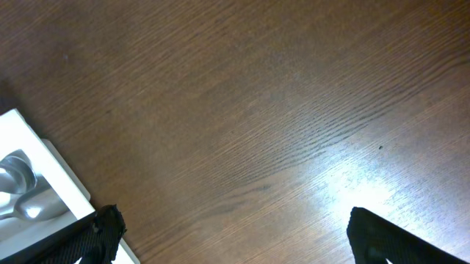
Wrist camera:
Side offset from my fingertips to the spoon near (40, 205) (cm)?
20.4 cm to the left, more or less.
The spoon near (40, 205): still ahead of the fingertips after they advance 21 cm in the direction they face? (yes/no)
No
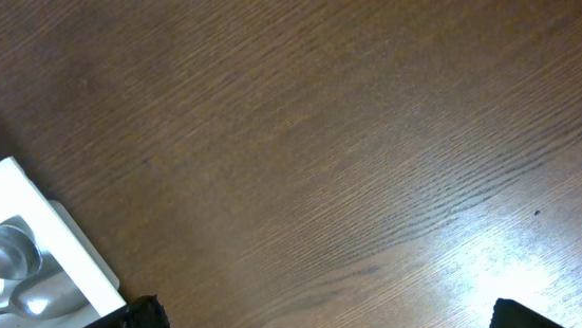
Side offset from my fingertips to the spoon near (47, 296) (cm)?
20.3 cm to the left, more or less.
The spoon near (47, 296): still ahead of the fingertips after they advance 20 cm in the direction they face? (yes/no)
No
